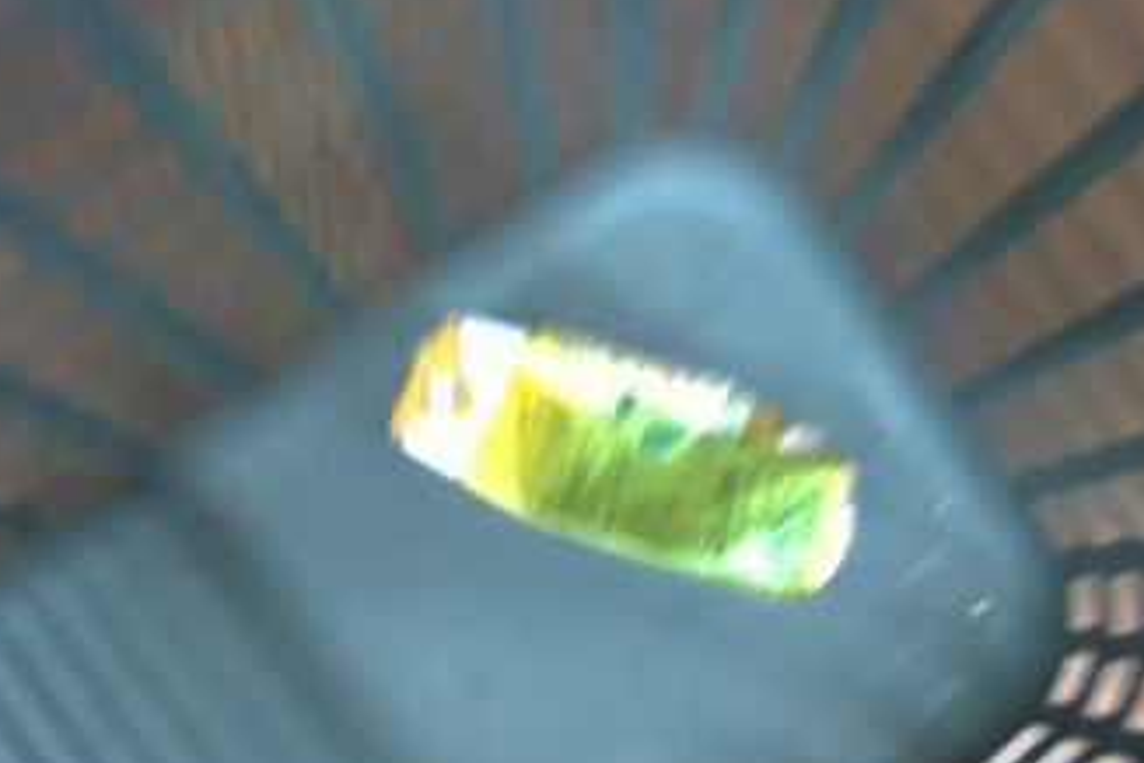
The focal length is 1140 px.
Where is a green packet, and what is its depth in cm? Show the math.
Location: (624, 449)
Endpoints: (405, 378), (850, 526)
Size in pixels = √((850 - 405)² + (526 - 378)²) = 469 px
Real size ≈ 15.4 cm
Distance from the camera = focal length · real size / size in pixels = 1140 · 15.4 / 469 = 37.4 cm
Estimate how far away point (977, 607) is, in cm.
38.7
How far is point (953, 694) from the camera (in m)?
0.38
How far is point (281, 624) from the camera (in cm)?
35.9
